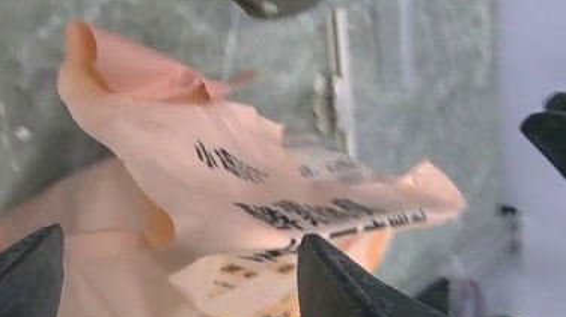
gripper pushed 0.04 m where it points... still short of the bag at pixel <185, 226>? No
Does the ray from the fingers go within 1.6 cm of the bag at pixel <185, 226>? No
